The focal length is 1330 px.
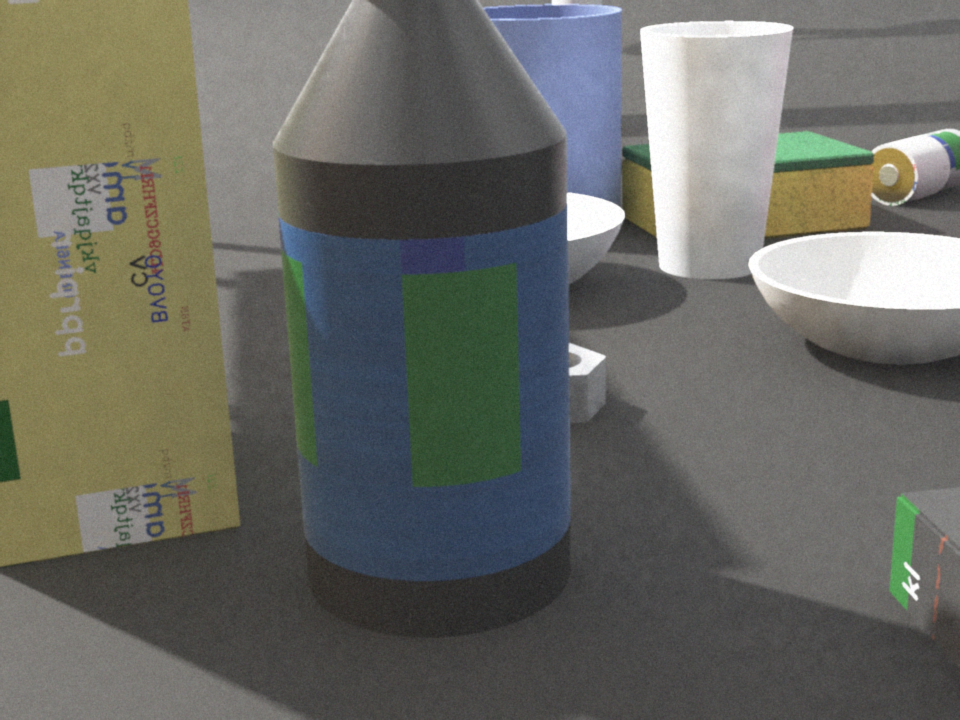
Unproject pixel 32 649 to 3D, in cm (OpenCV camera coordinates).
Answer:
(-10.5, 6.8, 31.4)

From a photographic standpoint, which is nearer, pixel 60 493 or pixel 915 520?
pixel 915 520

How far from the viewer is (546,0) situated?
217.7 cm

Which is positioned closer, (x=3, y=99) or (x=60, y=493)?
(x=3, y=99)

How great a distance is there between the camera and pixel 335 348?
0.30 meters

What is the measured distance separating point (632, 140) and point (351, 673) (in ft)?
2.24

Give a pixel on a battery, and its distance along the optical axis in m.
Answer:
[916, 167], 0.700 m

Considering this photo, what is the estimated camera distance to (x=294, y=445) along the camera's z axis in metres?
0.43

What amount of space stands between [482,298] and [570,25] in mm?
371

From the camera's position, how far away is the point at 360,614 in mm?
317

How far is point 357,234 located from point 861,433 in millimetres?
207

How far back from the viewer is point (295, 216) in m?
0.29

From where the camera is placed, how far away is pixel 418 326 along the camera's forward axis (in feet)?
0.94

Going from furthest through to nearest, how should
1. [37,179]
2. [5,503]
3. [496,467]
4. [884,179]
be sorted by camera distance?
[884,179] > [5,503] > [37,179] > [496,467]

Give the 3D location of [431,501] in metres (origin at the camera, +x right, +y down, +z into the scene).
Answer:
(-0.011, 0.032, 0.301)

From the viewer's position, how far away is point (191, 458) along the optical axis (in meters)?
0.36

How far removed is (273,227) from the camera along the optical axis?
28.10 inches

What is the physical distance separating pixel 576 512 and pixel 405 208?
0.13 metres
